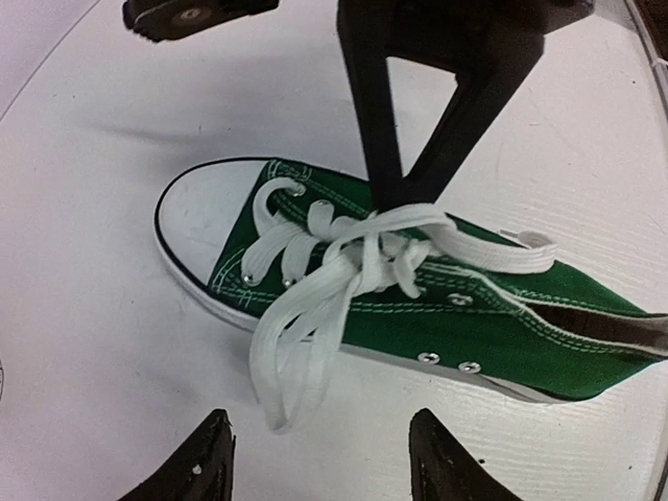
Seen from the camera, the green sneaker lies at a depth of 4.7 inches.
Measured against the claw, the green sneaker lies right.
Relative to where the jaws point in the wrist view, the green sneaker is 0.9 inches up.
